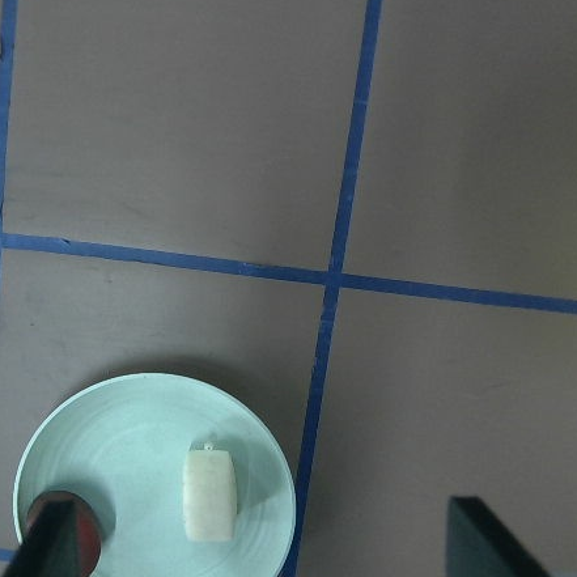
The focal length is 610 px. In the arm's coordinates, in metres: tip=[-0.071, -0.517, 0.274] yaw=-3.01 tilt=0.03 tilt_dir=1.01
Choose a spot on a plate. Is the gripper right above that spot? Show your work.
Plate: at (111, 445)
Where the gripper would land: (235, 326)
Error right in the image ≈ -0.091 m
Error up in the image ≈ -0.089 m
Image right, in the arm's axes = (cos(yaw), sin(yaw)) = (cos(-3.01), sin(-3.01)) = (-0.991, -0.131)
Image up, in the arm's axes = (-sin(yaw), cos(yaw)) = (0.131, -0.991)
Move = error right × image right + error up × image up = -0.091 × (-0.991, -0.131) + (-0.089) × (0.131, -0.991) = (0.079, 0.100) m
New position = tip + move = (-0.071, -0.517) + (0.079, 0.100) = (0.008, -0.417) m
Length of the move = √(0.079² + 0.100²) = 0.127 m
Lined up (within 0.02 m)? 0.127 ≥ 0.02, so no
